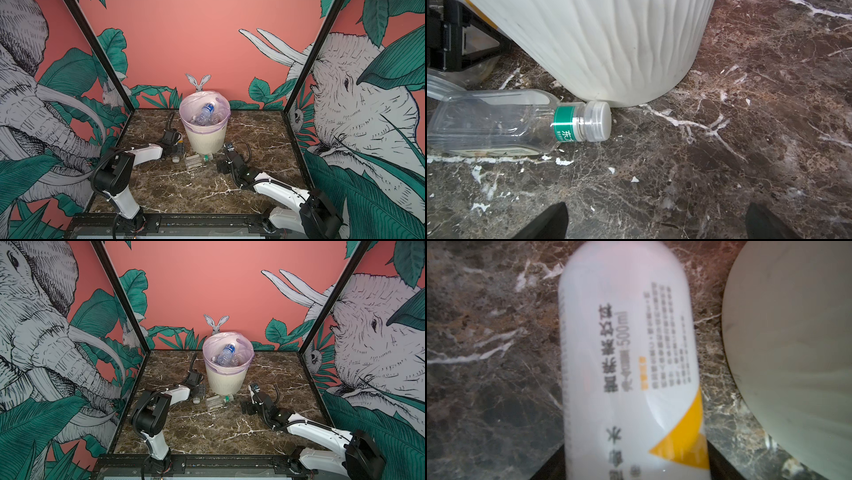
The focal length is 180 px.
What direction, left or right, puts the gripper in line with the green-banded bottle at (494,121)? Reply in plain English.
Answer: That's left.
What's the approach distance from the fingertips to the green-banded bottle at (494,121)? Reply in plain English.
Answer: About 92 millimeters.
